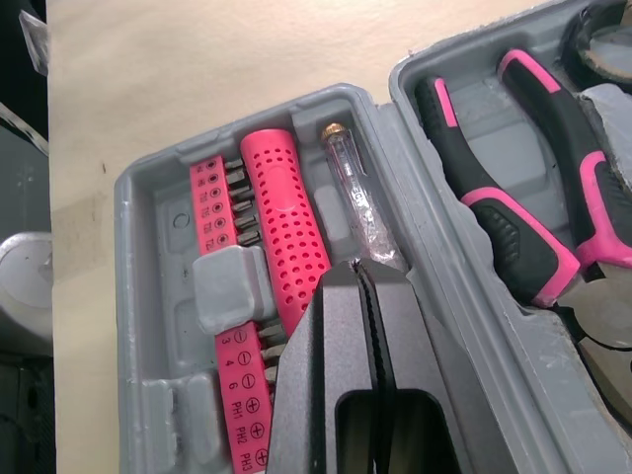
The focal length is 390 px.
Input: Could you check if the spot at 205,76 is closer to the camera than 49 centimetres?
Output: yes
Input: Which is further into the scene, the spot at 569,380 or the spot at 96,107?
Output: the spot at 96,107
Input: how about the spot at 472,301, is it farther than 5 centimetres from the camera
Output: yes
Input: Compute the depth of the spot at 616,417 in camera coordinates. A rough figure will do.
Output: 10 centimetres
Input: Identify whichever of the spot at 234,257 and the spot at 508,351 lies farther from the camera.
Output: the spot at 234,257
